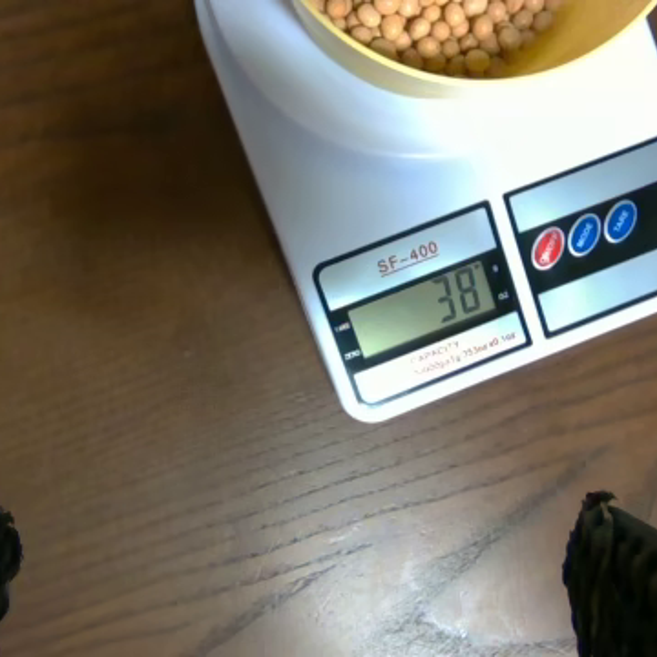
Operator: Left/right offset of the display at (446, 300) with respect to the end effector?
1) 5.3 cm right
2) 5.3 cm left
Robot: 1
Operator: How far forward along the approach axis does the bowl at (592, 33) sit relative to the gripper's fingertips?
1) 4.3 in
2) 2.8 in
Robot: 1
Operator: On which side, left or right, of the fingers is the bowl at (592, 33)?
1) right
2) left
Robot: 1
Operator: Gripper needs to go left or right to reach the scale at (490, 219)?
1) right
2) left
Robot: 1
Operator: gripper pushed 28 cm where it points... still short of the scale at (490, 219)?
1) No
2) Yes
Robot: 1
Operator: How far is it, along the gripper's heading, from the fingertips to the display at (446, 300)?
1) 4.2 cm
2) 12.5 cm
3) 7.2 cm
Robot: 2
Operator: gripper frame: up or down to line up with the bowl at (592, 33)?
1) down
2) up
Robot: 2
